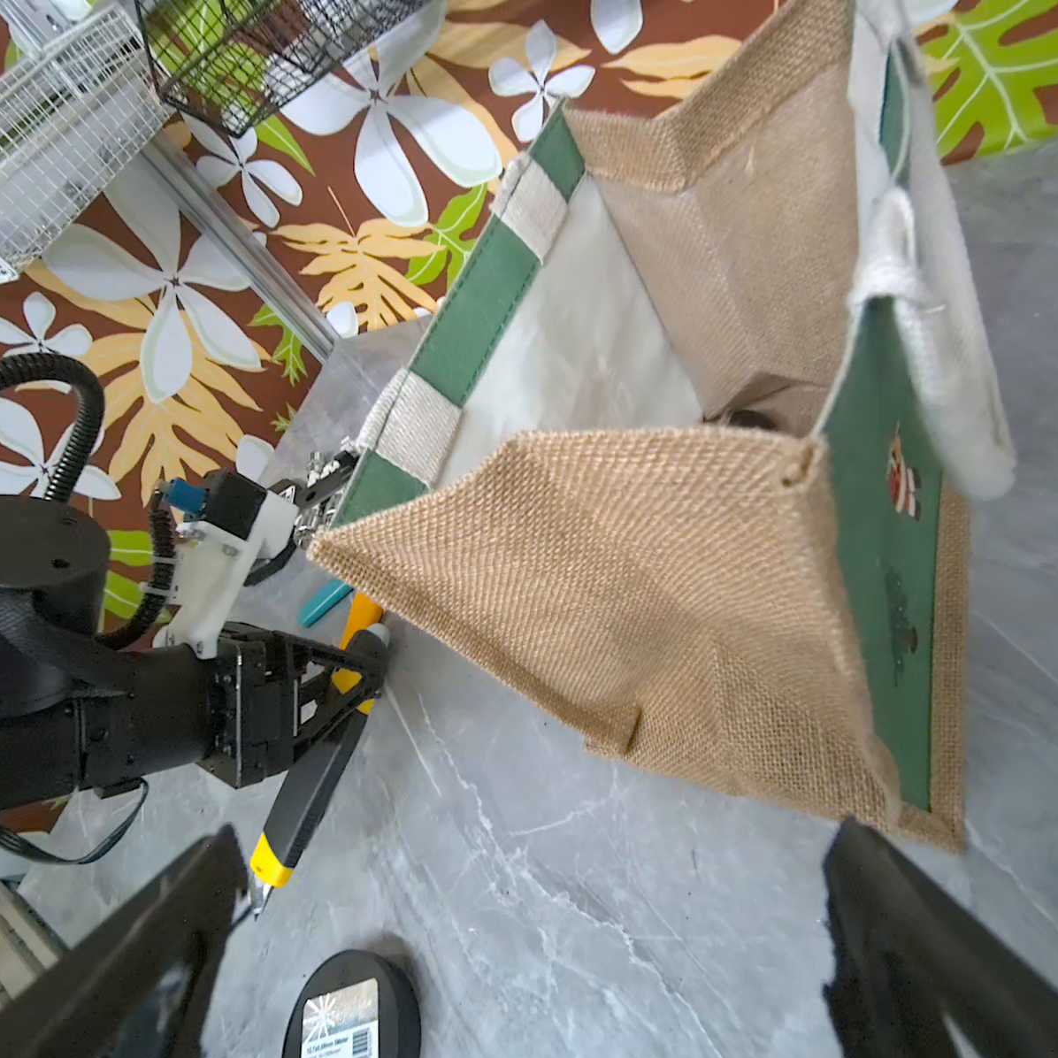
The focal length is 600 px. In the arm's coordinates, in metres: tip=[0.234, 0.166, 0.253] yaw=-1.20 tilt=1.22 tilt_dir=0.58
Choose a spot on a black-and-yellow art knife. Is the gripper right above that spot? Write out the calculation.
Black-and-yellow art knife: pixel (313, 791)
Where the gripper would land: (801, 998)
Offset right in the picture ≈ -0.246 m
Offset up in the picture ≈ 0.099 m
Picture right, in the arm's axes = (cos(yaw), sin(yaw)) = (cos(-1.20), sin(-1.20)) = (0.362, -0.932)
Picture up, in the arm's axes = (-sin(yaw), cos(yaw)) = (0.932, 0.362)
Move = offset right · picture right + offset up · picture up = -0.246 · (0.362, -0.932) + 0.099 · (0.932, 0.362) = (0.003, 0.265) m
New position = tip + move = (0.234, 0.166) + (0.003, 0.265) = (0.237, 0.431) m
Distance to move = √(0.003² + 0.265²) = 0.265 m
Lined up (within 0.02 m)? 0.265 ≥ 0.02, so no
